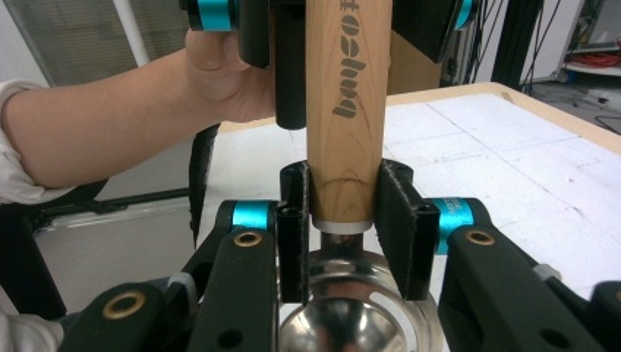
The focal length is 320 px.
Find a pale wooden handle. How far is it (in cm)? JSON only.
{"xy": [347, 24], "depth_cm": 9.0}
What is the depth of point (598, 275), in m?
0.25
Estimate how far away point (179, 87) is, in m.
0.23
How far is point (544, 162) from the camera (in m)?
0.39
